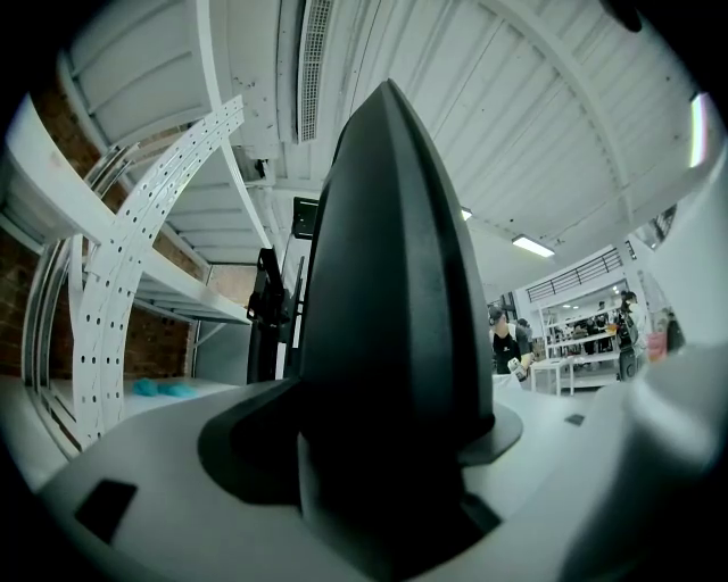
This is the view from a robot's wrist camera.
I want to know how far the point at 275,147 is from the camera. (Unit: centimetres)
Approximately 89.6 cm
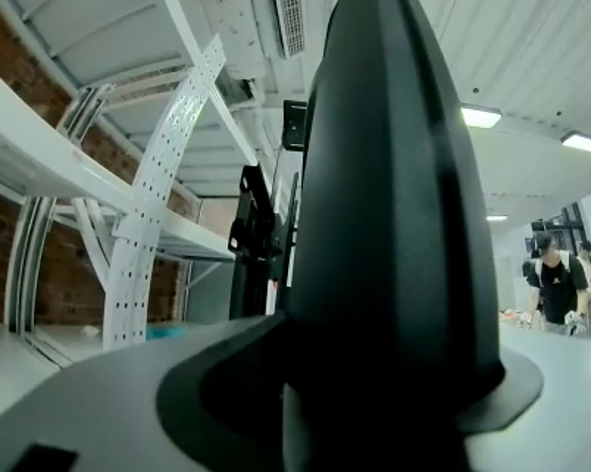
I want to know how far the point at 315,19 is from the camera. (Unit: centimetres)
Approximately 104.9 cm
